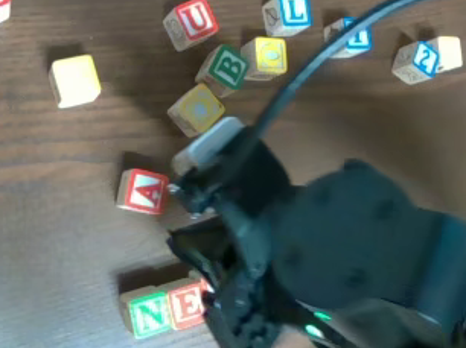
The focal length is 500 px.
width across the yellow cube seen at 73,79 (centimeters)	3.2
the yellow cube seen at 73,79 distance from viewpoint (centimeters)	36.2
